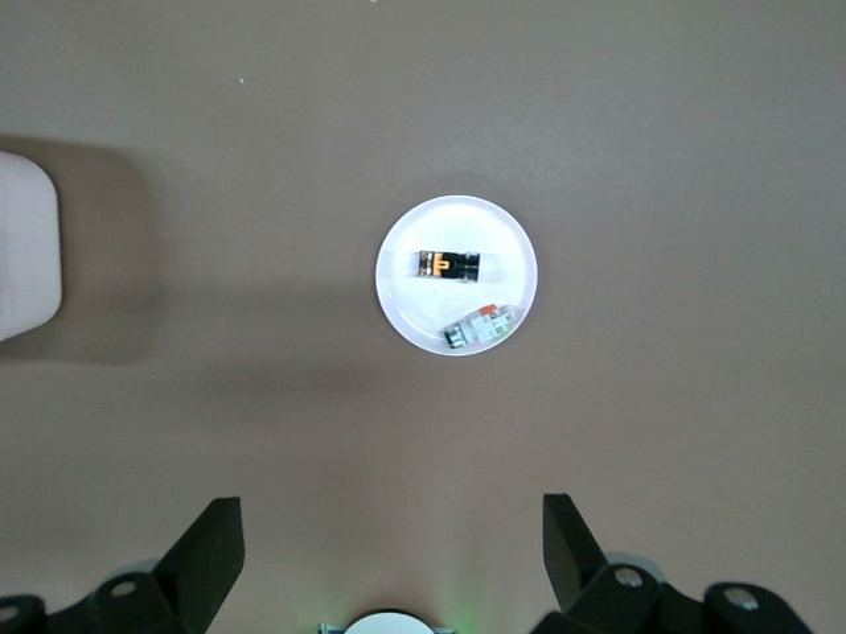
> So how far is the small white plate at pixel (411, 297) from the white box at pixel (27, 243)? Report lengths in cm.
41cm or so.
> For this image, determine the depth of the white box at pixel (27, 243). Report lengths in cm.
53cm or so.
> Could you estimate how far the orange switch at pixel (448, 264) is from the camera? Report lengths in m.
0.57m.
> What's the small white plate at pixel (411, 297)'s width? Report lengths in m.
It measures about 0.19m.
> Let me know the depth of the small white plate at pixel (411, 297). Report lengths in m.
Maybe 0.60m.
